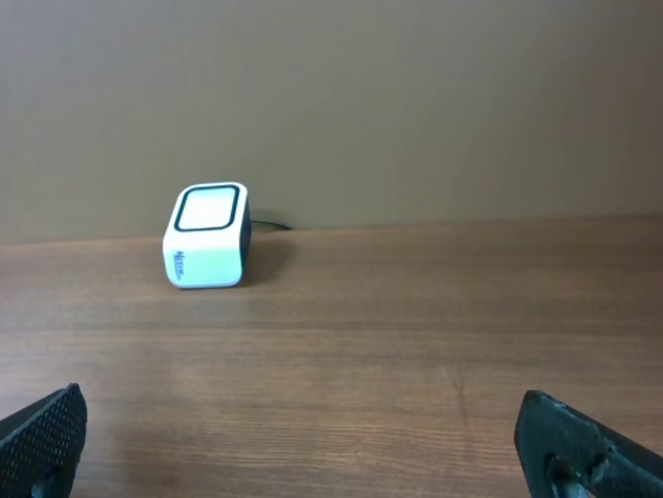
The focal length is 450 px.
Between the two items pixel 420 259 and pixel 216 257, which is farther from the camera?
pixel 420 259

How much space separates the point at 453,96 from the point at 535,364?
33.3cm

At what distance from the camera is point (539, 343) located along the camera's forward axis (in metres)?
0.39

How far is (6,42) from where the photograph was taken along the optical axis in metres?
0.54

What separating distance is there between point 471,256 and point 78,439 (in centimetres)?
50.2

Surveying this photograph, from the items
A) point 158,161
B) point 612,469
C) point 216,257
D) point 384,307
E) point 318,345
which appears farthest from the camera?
point 158,161

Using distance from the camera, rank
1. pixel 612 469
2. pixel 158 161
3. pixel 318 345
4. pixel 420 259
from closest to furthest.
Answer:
pixel 612 469
pixel 318 345
pixel 420 259
pixel 158 161

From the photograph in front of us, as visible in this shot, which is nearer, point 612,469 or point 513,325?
point 612,469

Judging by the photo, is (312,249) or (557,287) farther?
(312,249)

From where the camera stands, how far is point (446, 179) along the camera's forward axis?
0.60 metres

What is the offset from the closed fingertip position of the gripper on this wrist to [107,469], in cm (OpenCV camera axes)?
(-14.9, 11.8, 20.4)

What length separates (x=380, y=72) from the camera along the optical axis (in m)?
0.55

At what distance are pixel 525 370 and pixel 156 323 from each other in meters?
0.35

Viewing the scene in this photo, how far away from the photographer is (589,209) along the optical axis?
61.1 centimetres

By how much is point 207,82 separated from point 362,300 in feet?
1.11

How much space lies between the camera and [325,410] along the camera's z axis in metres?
0.34

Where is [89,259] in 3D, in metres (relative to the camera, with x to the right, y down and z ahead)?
(-0.339, 0.014, 0.602)

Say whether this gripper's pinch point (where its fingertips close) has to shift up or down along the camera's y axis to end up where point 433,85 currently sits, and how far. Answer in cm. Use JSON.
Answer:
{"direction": "up", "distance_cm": 23.3}

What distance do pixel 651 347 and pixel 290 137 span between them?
0.44 metres

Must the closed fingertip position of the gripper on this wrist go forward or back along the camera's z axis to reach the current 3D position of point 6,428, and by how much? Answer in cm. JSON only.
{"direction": "back", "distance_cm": 2.5}

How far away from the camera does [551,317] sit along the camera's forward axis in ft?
1.40

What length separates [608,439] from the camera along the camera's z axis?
2.88 inches

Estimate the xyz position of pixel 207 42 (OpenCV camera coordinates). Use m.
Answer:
(-0.152, -0.253, 0.537)

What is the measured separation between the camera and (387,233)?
616 mm

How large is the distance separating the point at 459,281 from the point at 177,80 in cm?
42.2

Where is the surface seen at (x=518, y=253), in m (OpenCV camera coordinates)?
(0.218, 0.006, 0.540)

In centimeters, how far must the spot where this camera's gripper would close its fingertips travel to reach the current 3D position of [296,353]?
31.3
